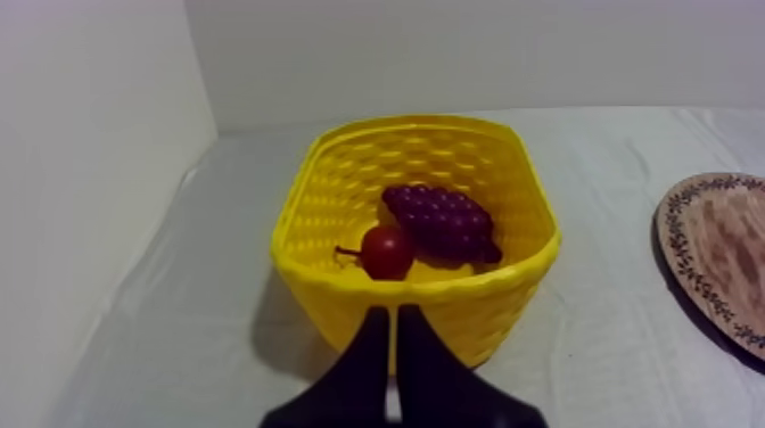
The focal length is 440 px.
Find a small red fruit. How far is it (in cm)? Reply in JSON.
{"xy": [386, 254], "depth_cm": 36.2}
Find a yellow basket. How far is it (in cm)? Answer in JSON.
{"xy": [460, 154], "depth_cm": 41.1}
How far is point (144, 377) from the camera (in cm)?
33.0
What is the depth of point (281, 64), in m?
0.636
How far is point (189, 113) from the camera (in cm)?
61.9
